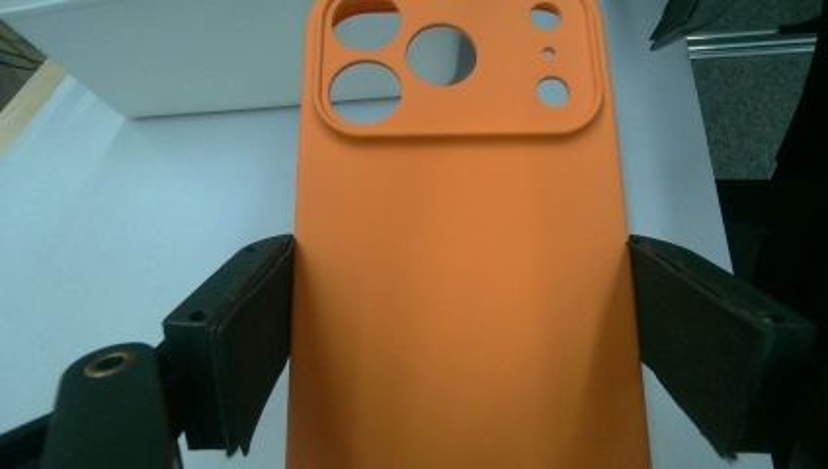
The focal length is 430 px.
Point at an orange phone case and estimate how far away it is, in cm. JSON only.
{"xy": [467, 368], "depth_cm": 8.1}
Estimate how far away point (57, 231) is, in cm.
28.2
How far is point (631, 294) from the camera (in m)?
0.084
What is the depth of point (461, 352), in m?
0.081
